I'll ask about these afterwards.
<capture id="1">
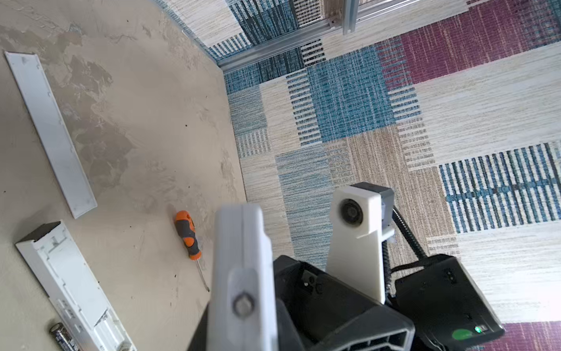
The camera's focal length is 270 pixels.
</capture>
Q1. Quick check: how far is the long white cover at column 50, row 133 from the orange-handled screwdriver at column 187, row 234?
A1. Looks like 22.9 cm.

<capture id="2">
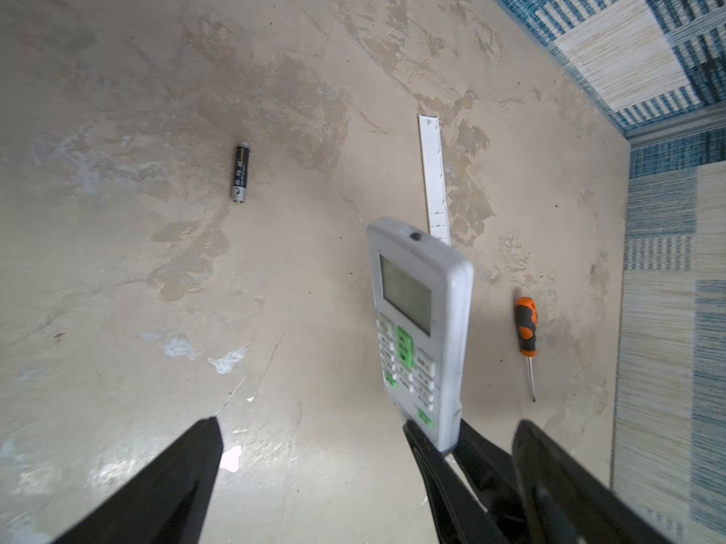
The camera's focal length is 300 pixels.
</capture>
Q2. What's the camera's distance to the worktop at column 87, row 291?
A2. I'd say 19.1 cm.

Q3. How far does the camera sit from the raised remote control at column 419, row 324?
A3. Its depth is about 13.8 cm.

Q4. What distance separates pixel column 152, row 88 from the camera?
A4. Close to 20.6 cm.

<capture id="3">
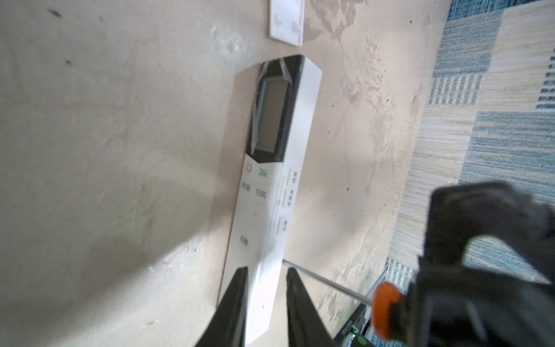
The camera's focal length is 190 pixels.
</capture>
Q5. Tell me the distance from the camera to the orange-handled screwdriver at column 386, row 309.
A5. Around 7.0 cm.

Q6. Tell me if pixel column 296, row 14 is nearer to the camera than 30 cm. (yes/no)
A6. yes

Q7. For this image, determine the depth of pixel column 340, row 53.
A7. 17.3 cm or so.

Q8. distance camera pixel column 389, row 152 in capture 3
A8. The camera is 35.1 cm from pixel column 389, row 152 in capture 3.

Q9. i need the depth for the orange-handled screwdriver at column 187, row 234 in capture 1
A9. About 40.4 cm.

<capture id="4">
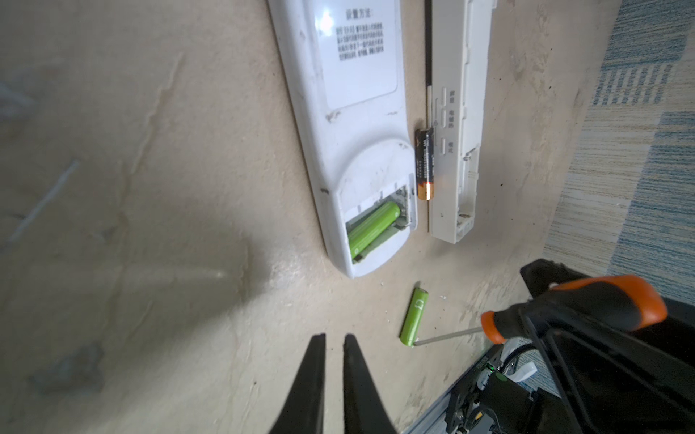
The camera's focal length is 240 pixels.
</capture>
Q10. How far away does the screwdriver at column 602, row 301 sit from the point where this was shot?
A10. The screwdriver at column 602, row 301 sits about 11.4 cm away.

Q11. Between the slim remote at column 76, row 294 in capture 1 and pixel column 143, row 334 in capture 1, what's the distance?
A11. They're about 12.5 cm apart.

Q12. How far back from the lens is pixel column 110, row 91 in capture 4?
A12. Around 6.5 cm.

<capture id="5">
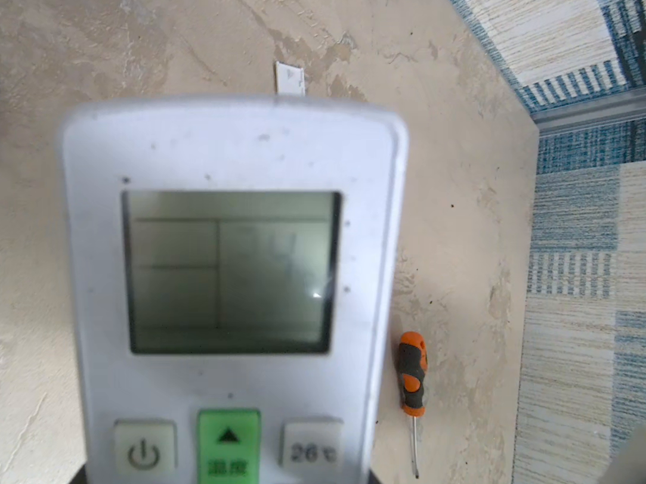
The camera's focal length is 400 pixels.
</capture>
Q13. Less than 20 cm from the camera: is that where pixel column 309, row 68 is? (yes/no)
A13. no

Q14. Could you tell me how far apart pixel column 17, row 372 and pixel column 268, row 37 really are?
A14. Somewhere around 26.2 cm.

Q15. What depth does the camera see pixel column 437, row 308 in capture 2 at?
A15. It's 12.2 cm away.

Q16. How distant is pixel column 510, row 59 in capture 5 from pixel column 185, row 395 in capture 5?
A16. It comes to 74.7 cm.

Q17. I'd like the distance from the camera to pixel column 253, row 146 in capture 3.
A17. Its depth is about 11.3 cm.

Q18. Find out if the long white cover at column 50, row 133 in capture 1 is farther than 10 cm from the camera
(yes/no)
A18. yes

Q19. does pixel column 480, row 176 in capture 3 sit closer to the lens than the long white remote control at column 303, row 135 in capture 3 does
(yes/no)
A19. no

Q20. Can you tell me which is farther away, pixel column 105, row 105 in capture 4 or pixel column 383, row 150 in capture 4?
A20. Pixel column 383, row 150 in capture 4 lies farther out.

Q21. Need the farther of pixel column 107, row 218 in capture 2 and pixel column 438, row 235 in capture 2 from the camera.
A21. Probably pixel column 438, row 235 in capture 2.

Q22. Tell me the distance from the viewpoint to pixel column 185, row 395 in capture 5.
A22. I'd estimate 6.4 cm.

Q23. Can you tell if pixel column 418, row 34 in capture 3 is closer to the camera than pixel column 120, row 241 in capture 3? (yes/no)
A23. no

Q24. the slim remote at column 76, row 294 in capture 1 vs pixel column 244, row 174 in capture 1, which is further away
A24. Pixel column 244, row 174 in capture 1 is the more distant one.

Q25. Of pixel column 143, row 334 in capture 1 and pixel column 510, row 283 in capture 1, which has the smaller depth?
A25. It looks like pixel column 143, row 334 in capture 1 is nearer.

